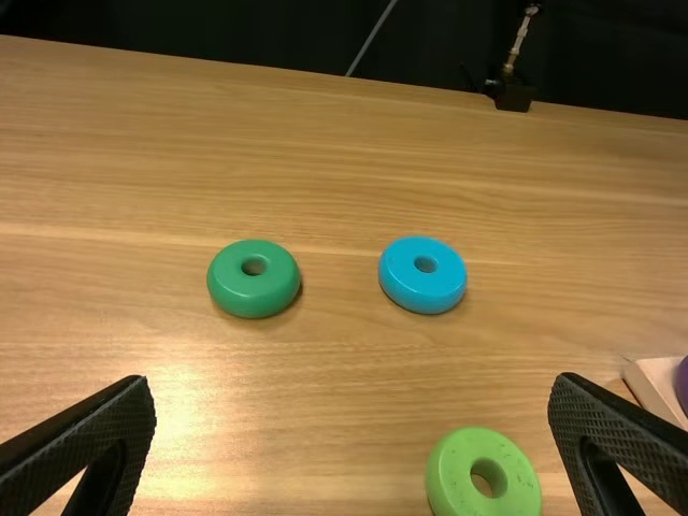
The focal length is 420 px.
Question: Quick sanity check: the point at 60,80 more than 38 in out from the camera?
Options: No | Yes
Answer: No

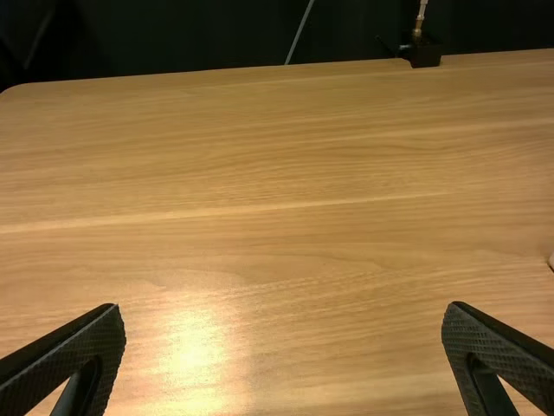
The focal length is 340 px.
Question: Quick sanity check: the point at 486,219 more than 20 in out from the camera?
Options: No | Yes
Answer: No

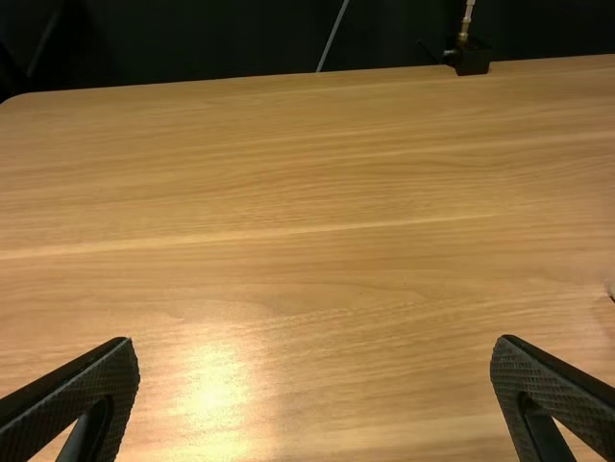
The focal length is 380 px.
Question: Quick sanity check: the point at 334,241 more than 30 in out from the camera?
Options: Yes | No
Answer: No

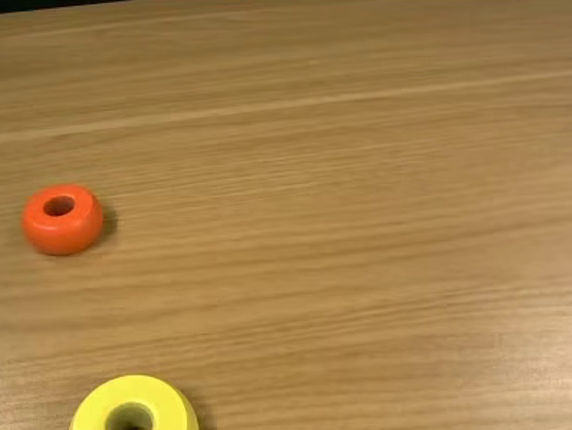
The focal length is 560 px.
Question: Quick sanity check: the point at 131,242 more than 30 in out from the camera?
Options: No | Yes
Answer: No

